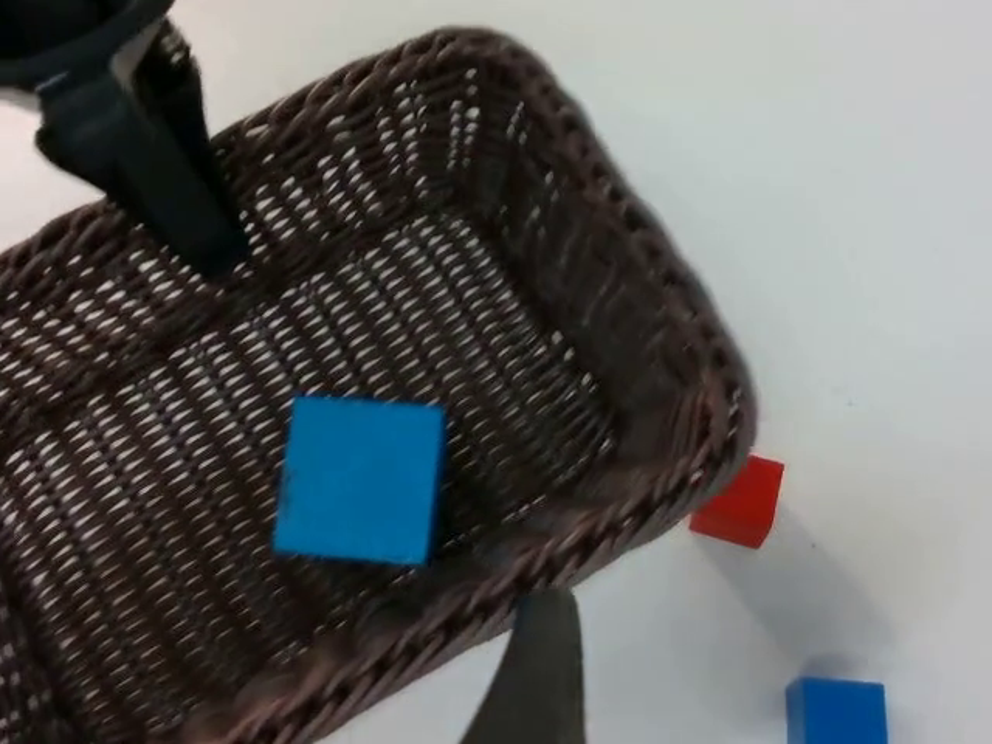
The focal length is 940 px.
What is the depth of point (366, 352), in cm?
42.1
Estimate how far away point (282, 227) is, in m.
0.398
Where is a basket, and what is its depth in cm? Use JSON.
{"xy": [651, 343], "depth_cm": 33.0}
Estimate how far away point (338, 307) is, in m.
0.431
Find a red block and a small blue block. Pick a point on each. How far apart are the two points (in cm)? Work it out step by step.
Red block: pixel (743, 498), depth ≈ 37.3 cm
Small blue block: pixel (837, 713), depth ≈ 33.5 cm
Difference in the image plane ≈ 7.5 cm
Depth difference = 37.3 − 33.5 = 3.8 cm
Total distance = √(difference in the image plane² + depth difference²) = √(7.5² + 3.8²) = 8.4 cm
